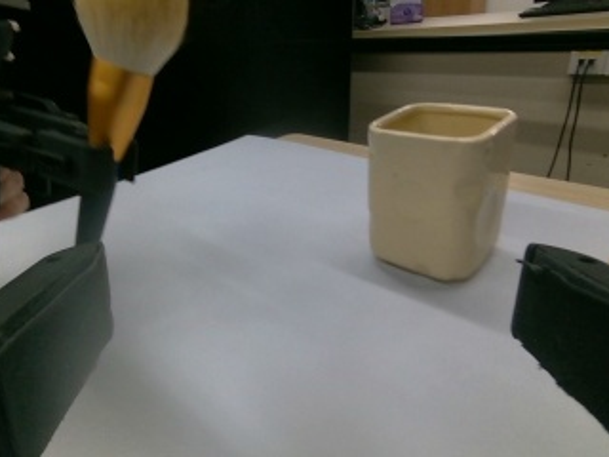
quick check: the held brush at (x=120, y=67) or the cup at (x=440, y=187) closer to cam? Should be the held brush.
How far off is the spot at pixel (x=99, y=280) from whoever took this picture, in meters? 0.080 m or so.
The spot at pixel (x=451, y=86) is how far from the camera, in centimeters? It's 151.2 cm away.
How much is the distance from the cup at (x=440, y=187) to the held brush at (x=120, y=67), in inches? Approximately 7.7 in.
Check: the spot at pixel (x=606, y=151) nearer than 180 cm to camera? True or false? True.
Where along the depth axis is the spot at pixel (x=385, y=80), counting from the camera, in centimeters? That's 166.5 cm.
